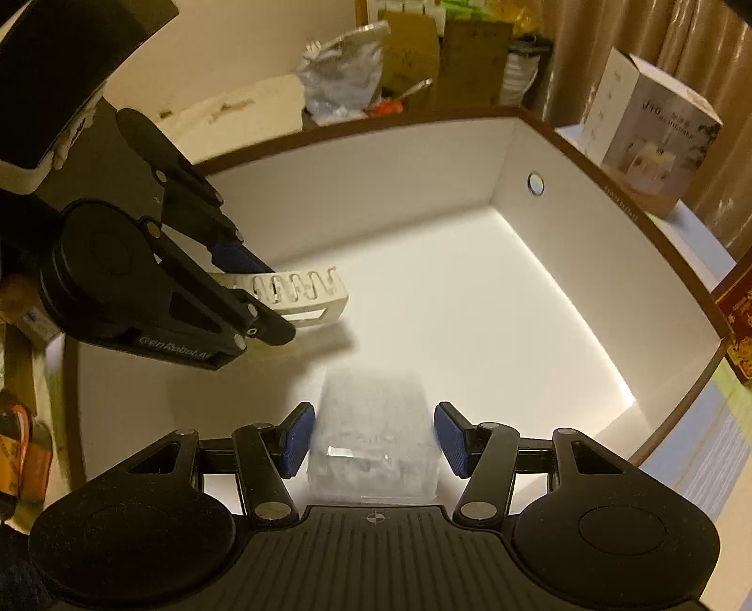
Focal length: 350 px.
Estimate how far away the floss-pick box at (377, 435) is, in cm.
12.7
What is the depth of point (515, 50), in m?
0.921
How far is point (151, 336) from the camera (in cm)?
10.0
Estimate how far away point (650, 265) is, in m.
0.176
